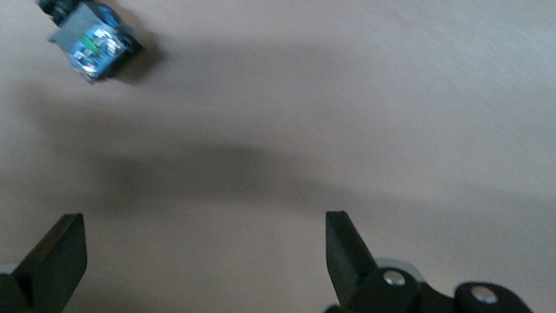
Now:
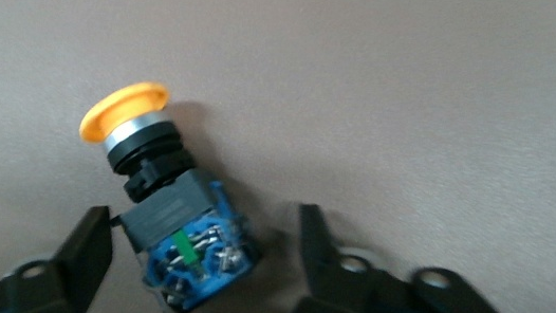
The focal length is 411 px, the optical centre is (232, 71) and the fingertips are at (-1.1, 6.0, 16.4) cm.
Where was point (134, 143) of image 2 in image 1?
out of view
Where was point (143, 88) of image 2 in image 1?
out of view
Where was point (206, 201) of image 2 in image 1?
[97, 18]
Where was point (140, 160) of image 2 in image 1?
[55, 2]
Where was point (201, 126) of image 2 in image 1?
out of view
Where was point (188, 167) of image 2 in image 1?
[84, 0]
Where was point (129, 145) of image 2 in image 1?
out of view
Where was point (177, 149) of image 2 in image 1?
out of view
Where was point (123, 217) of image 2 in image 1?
[55, 37]
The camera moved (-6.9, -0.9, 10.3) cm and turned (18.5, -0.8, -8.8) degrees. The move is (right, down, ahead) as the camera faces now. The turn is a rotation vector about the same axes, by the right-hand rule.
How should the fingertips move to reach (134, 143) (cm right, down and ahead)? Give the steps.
Same point in image 1: out of view, so can't triangulate
Depth by eye ≈ 15.1 cm
Right of the camera = (x - centre x) * depth / focal length = (134 - 232) * 15.1 / 411 = -3.6 cm
Down from the camera = (y - centre y) * depth / focal length = (143 - 71) * 15.1 / 411 = 2.6 cm
From the fingertips = (right, down, depth) - fingertips = (-3.6, 2.6, 15.1) - (-1.1, 6.0, 16.4) = (-2.5, -3.4, -1.3) cm
If I closed now, would that point be between the fingertips? no
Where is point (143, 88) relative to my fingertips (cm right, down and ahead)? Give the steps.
Same point in image 1: out of view, so can't triangulate
Depth by eye ≈ 15.9 cm
Right of the camera = (x - centre x) * depth / focal length = (143 - 232) * 15.9 / 411 = -3.4 cm
Down from the camera = (y - centre y) * depth / focal length = (88 - 71) * 15.9 / 411 = 0.7 cm
From the fingertips = (right, down, depth) - fingertips = (-3.4, 0.7, 15.9) - (-1.1, 6.0, 16.4) = (-2.3, -5.3, -0.5) cm
If I closed now, would that point be between the fingertips? no
